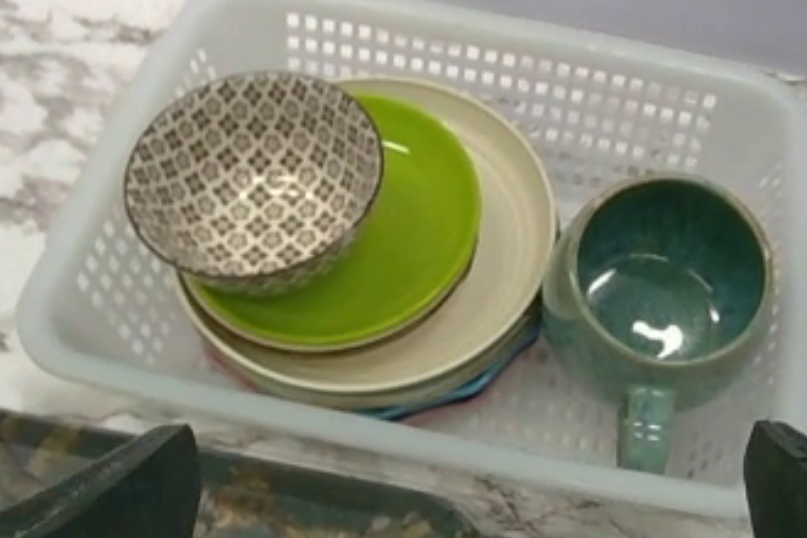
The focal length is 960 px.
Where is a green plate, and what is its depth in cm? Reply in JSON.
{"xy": [412, 253], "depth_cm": 46.8}
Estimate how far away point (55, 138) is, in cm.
59.9
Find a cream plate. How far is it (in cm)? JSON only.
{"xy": [487, 304], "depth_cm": 46.9}
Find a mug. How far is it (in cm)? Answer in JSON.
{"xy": [661, 267], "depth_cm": 46.9}
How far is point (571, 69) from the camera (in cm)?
53.8
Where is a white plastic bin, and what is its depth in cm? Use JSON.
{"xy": [612, 108], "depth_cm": 55.1}
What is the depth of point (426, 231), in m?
0.476
